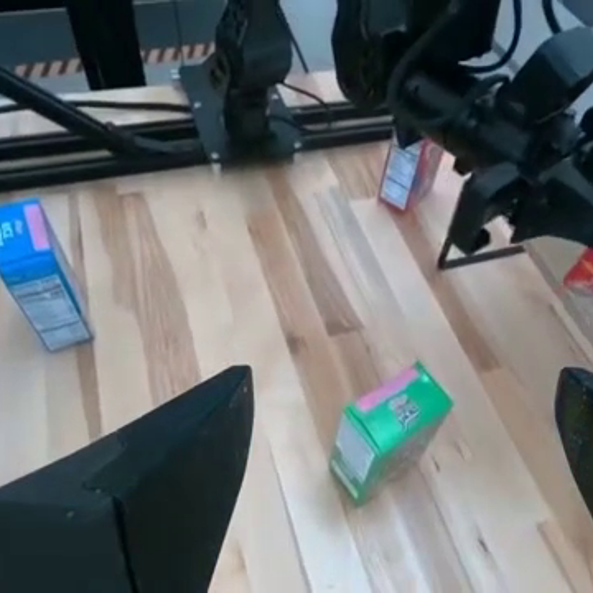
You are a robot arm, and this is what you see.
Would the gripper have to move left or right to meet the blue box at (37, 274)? Left.
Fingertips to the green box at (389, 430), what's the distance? Around 10.6 inches.
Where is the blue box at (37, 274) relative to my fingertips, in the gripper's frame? Left by 10.6 inches; down by 2.9 inches; forward by 12.1 inches.
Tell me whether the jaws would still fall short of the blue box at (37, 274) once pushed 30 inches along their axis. No.
